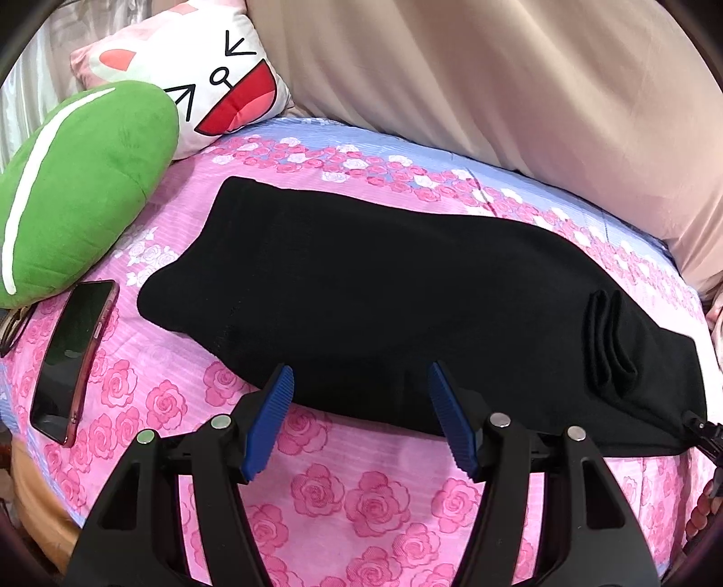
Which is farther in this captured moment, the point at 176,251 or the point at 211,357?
the point at 176,251

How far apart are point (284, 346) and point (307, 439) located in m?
0.060

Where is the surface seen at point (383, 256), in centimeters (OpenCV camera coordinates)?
(2.0, -3.0, 21.9)

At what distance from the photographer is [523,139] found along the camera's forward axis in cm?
35.6

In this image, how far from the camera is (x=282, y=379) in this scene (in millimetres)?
104

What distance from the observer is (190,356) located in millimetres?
165

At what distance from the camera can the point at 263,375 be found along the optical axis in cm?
16.1

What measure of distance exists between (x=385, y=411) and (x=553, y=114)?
0.465m

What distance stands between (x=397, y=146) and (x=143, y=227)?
420 mm

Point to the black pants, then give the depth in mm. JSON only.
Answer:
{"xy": [384, 298], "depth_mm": 199}

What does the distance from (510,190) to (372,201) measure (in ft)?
0.868

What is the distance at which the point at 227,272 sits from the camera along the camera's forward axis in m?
0.200

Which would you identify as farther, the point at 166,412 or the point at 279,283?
the point at 279,283

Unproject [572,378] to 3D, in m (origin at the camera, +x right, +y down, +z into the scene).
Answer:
(0.170, 0.067, 0.166)

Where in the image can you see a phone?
(75, 357)

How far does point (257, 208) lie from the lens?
0.232 metres

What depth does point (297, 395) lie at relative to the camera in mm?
158

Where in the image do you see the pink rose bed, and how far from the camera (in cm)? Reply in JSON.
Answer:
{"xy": [371, 501], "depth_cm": 12.3}

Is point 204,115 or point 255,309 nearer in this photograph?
point 255,309

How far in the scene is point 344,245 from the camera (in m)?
0.222
